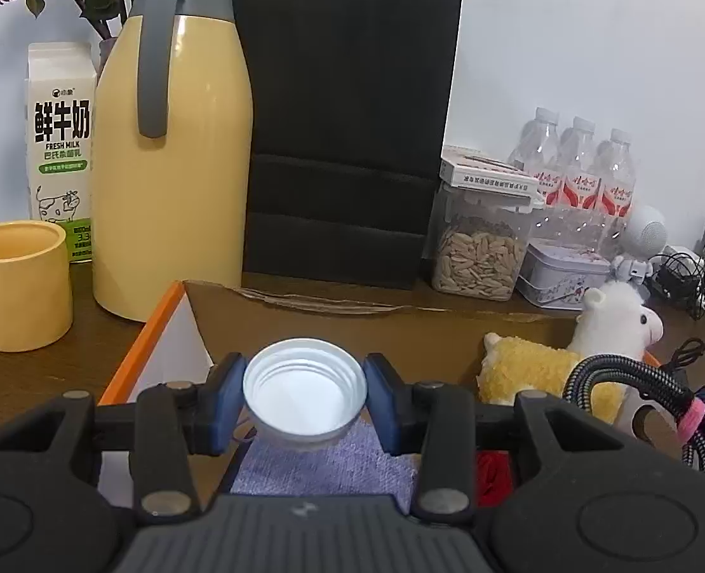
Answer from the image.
**which is nearer, the point at (230, 70) or the point at (91, 87)
Answer in a sentence.**
The point at (230, 70) is closest.

**What's the range from the camera to the point at (679, 389)? Tell me briefly.**
Roughly 0.179 meters.

**Is the point at (121, 302) at less than 0.89 meters from the camera?**
yes

